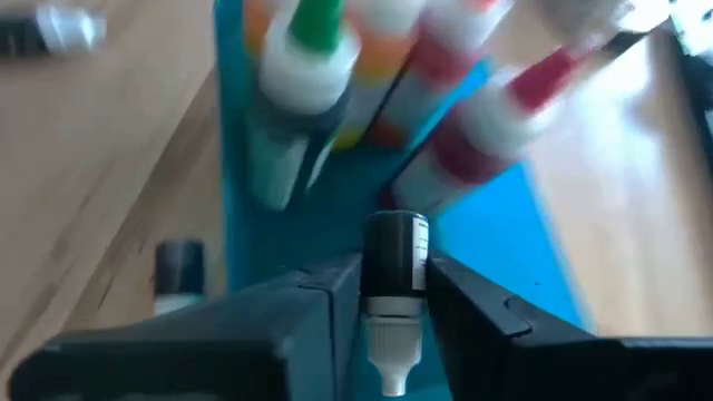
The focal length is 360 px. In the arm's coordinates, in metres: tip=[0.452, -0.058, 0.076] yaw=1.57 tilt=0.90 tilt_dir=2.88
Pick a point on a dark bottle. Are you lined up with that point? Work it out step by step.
Dark bottle: pixel (394, 273)
Spot straight below the gripper: (398, 261)
Offset right in the image ≈ -0.005 m
Offset up in the image ≈ -0.007 m
Image right, in the arm's axes = (cos(yaw), sin(yaw)) = (cos(1.57), sin(1.57)) = (0.001, 1.000)
Image up, in the arm's axes = (-sin(yaw), cos(yaw)) = (-1.000, 0.001)
Move = offset right × image right + offset up × image up = -0.005 × (0.001, 1.000) + (-0.007) × (-1.000, 0.001) = (0.007, -0.005) m
New position = tip + move = (0.452, -0.058) + (0.007, -0.005) = (0.459, -0.063) m
Length of the move = √(0.007² + (-0.005)²) = 0.009 m
Lined up (within 0.02 m)? 0.009 < 0.02, so yes
